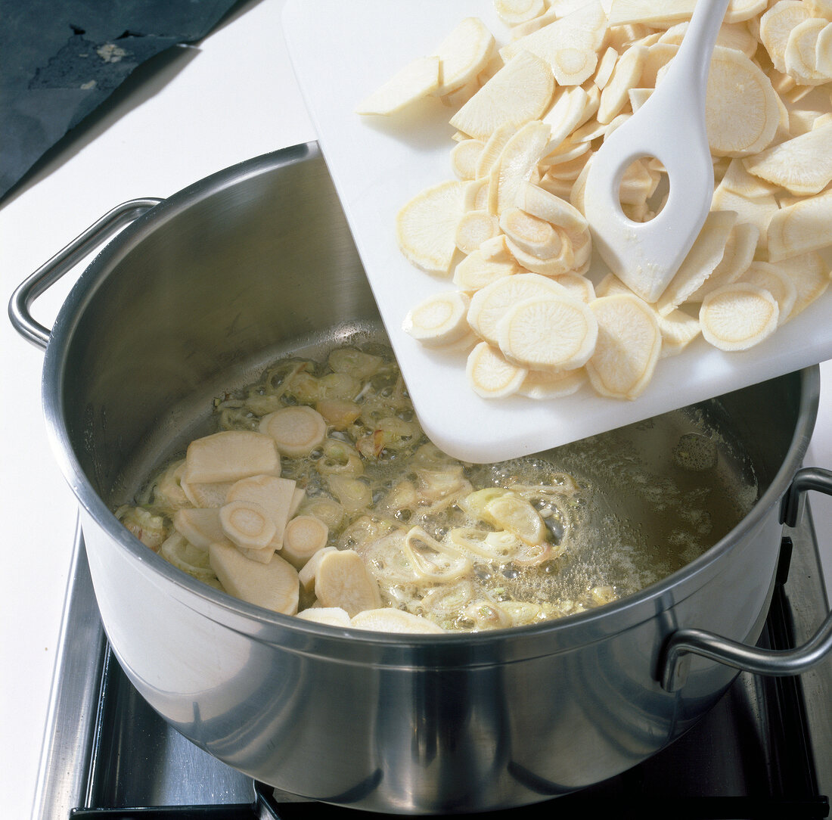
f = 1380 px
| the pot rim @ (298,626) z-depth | 396 millimeters. |
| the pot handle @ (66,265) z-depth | 559 millimeters. |
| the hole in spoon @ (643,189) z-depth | 491 millimeters. |
